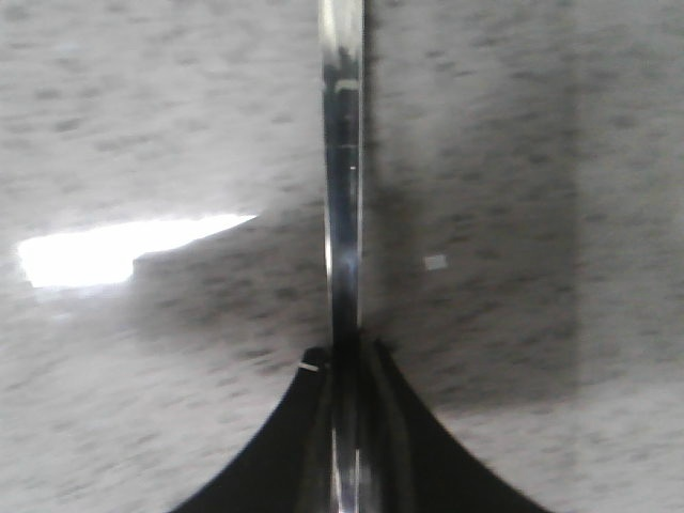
Give me the depth of the point at x=554, y=400. Report lengths in cm. -> The point at x=554, y=400 sits about 13.0 cm away.
What's the distance to the point at x=393, y=298 from the camera position (cm)? -> Its depth is about 12.1 cm.
What depth does the camera see the point at x=547, y=449 at (cm)? -> The depth is 13.4 cm.
